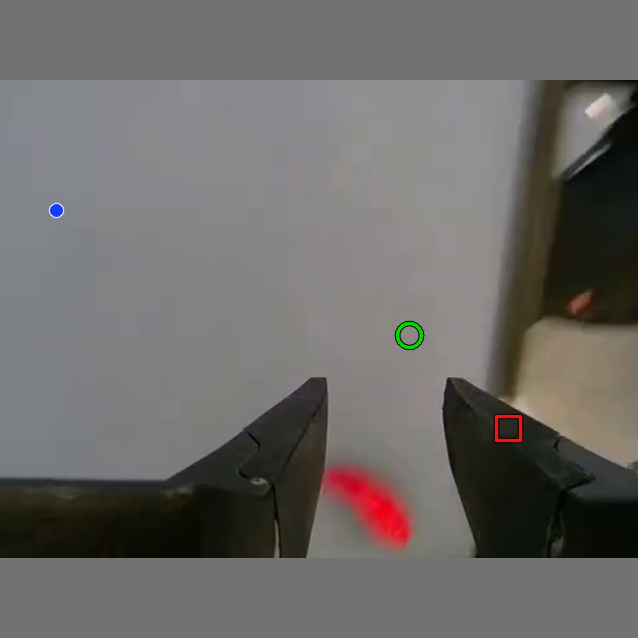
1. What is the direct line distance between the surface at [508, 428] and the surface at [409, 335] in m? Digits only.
0.124
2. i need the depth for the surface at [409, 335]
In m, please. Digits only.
0.198
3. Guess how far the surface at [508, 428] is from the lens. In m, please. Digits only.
0.074
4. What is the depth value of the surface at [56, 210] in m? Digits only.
0.141
